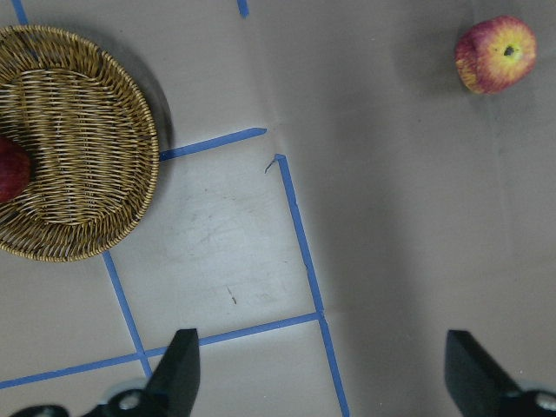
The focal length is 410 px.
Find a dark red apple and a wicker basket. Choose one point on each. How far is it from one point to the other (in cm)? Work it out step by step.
Dark red apple: at (14, 160), depth ≈ 42.9 cm
Wicker basket: at (74, 109), depth ≈ 45.2 cm
Offset in the image plane ≈ 8.0 cm
Depth offset = 45.2 - 42.9 = 2.3 cm
Total distance = √(offset in the image plane² + depth offset²) = √(8.0² + 2.3²) = 8.3 cm
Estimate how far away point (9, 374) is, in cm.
53.5
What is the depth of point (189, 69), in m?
0.45
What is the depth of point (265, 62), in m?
0.44
